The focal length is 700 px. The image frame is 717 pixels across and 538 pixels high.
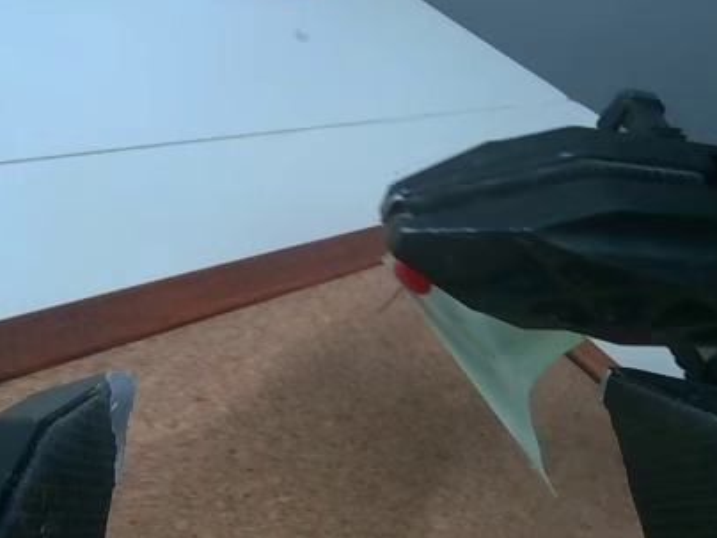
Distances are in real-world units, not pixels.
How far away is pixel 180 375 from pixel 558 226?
0.12 meters

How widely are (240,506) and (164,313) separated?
64mm

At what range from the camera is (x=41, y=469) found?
6.9 cm

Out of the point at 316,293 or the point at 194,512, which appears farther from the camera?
the point at 316,293

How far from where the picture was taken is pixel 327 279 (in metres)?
0.24

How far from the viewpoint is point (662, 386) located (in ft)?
0.30

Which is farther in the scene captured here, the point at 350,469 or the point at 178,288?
the point at 178,288

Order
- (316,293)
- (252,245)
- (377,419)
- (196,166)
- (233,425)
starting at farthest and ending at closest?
(196,166)
(252,245)
(316,293)
(377,419)
(233,425)

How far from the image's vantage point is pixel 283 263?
0.24 metres

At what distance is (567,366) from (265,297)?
11.6 centimetres

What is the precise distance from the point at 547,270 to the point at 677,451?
3.0cm

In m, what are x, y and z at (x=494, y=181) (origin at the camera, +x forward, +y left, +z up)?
(0.107, -0.020, 0.013)

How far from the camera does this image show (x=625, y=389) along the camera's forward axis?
9.8cm

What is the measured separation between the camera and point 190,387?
17.9 cm

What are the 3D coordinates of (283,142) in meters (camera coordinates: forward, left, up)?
(0.340, 0.037, 0.060)

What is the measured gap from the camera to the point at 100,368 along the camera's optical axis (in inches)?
6.79

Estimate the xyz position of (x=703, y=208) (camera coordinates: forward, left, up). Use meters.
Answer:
(0.108, -0.051, 0.009)

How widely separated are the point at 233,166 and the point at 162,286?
111 millimetres

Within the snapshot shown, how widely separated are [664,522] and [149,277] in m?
0.18

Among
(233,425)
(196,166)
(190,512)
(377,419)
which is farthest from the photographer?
(196,166)

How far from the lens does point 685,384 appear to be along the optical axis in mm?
90

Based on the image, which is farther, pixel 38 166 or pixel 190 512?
pixel 38 166

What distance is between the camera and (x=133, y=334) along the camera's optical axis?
0.18 m
